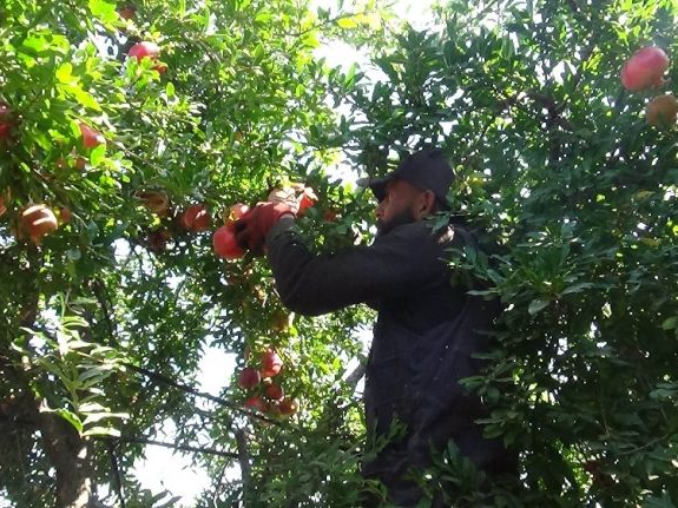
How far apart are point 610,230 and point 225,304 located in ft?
4.99

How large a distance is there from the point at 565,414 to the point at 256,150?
118 cm

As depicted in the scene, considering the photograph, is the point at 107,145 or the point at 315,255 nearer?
the point at 107,145

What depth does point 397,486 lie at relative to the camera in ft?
6.21

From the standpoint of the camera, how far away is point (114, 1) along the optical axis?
1.96 m

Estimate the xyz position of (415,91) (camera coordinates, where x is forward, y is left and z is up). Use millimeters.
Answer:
(2086, -198, 420)

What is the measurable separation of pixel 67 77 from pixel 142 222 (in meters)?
0.59

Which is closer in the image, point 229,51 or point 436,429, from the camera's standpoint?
point 436,429

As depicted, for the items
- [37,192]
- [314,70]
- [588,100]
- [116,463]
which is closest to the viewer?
[37,192]

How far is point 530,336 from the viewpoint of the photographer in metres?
1.78

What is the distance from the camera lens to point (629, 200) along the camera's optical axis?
1780mm

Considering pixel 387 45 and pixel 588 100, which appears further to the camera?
pixel 387 45

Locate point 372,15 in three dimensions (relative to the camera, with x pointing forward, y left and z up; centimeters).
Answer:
(297, -12, 88)

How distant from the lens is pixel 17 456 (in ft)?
10.0

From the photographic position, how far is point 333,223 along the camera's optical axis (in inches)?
80.6

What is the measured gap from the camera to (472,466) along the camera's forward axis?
1750 mm

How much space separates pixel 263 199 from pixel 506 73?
2.74 ft

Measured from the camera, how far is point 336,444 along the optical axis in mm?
1937

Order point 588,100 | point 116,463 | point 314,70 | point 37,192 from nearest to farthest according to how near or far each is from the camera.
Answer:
point 37,192 < point 588,100 < point 314,70 < point 116,463

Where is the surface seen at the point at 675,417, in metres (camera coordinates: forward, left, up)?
(1.55, -0.64, -0.31)

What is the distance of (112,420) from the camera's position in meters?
2.92

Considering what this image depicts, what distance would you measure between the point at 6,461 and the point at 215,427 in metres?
0.82

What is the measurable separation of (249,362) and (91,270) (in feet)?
4.21
